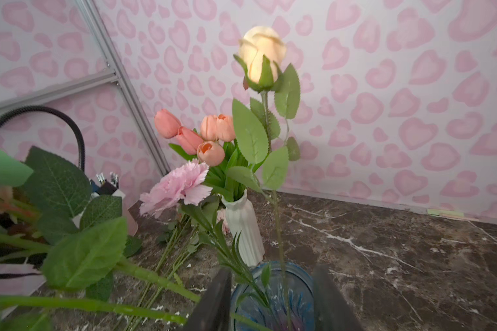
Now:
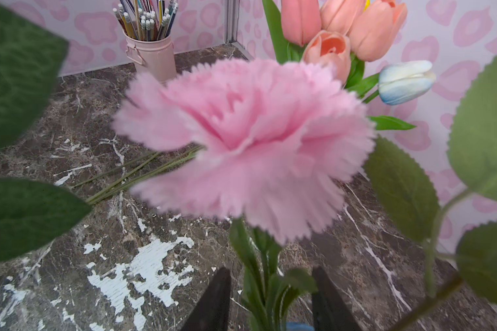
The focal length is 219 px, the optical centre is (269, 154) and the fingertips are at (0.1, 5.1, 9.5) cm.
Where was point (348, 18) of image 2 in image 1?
[213, 130]
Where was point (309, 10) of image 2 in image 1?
[192, 138]
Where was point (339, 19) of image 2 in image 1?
[209, 133]
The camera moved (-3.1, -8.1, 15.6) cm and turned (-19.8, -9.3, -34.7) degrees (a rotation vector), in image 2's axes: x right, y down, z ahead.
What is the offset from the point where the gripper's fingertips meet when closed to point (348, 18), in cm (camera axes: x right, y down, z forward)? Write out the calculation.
Match in image 1: (213, 130)
Lens distortion: small
With the camera's turn undone = (213, 130) rotated by (19.8, 9.3, 34.7) degrees = (293, 32)
Shift in x = 293 - 348 = -55 px
Pixels from centre = 293 - 269 = 24 px
Depth = (focal length * move right - pixels from centre * move ahead) / shift = (219 * (-3.1) - 24 * 15.6) / (-55) = (-678.9 - 374.4) / (-55) = -1053.3 / (-55) = 19.2 cm
Right of the camera ~ 6.9 cm
Down from the camera ~ -11.2 cm
From the fingertips = (right, down, depth) - fingertips = (6.9, -11.2, 19.2) - (0.1, 5.1, 9.5) = (6.8, -16.3, 9.7) cm
Would closing now pinch that exact spot? no
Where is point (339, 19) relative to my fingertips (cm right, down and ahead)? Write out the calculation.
Match in image 1: (209, 133)
Lens distortion: small
With the camera's turn undone = (209, 133) rotated by (19.8, 9.3, 34.7) degrees = (288, 33)
Shift in x = 288 - 339 = -51 px
Pixels from centre = 288 - 269 = 19 px
Depth = (focal length * move right - pixels from centre * move ahead) / shift = (219 * (-3.1) - 19 * 15.6) / (-51) = (-678.9 - 296.4) / (-51) = -975.3 / (-51) = 19.1 cm
Right of the camera ~ 6.2 cm
Down from the camera ~ -11.0 cm
From the fingertips = (right, down, depth) - fingertips = (6.2, -11.0, 19.1) - (0.1, 5.1, 9.5) = (6.1, -16.1, 9.6) cm
Would closing now pinch that exact spot? no
